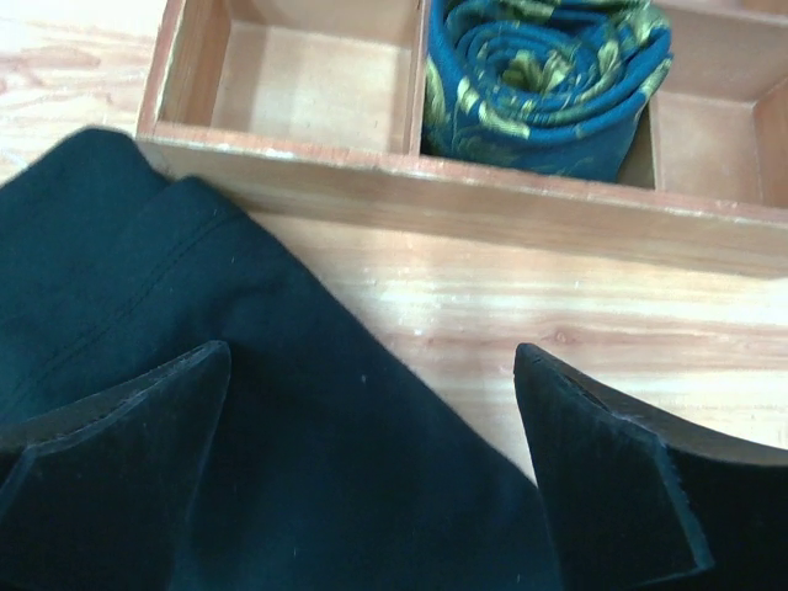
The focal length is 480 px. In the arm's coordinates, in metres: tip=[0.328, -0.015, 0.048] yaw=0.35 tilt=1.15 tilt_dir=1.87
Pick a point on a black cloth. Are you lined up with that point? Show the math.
Black cloth: pixel (185, 308)
Where the gripper would land, going straight down: (367, 359)
Gap right in the picture: about -0.057 m
Gap up in the picture: about 0.013 m
Picture right, in the arm's axes = (cos(yaw), sin(yaw)) = (cos(0.35), sin(0.35)) = (0.939, 0.343)
Picture up, in the arm's axes = (-sin(yaw), cos(yaw)) = (-0.343, 0.939)
Move = gap right * picture right + gap up * picture up = -0.057 * (0.939, 0.343) + 0.013 * (-0.343, 0.939) = (-0.058, -0.007) m
Goal = tip + move = (0.328, -0.015) + (-0.058, -0.007) = (0.270, -0.022) m
Length of the move = sqrt((-0.058)^2 + (-0.007)^2) = 0.058 m
Lined up (within 0.02 m)? 0.058 >= 0.02, so no
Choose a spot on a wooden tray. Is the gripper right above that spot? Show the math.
Wooden tray: pixel (493, 203)
Where the gripper would land, going straight down: (367, 359)
Gap right in the picture: about 0.042 m
Gap up in the picture: about 0.054 m
Picture right, in the arm's axes = (cos(yaw), sin(yaw)) = (cos(0.35), sin(0.35)) = (0.939, 0.343)
Picture up, in the arm's axes = (-sin(yaw), cos(yaw)) = (-0.343, 0.939)
Move = gap right * picture right + gap up * picture up = 0.042 * (0.939, 0.343) + 0.054 * (-0.343, 0.939) = (0.021, 0.065) m
Goal = tip + move = (0.328, -0.015) + (0.021, 0.065) = (0.349, 0.050) m
Length of the move = sqrt(0.021^2 + 0.065^2) = 0.068 m
Lined up (within 0.02 m)? 0.068 >= 0.02, so no
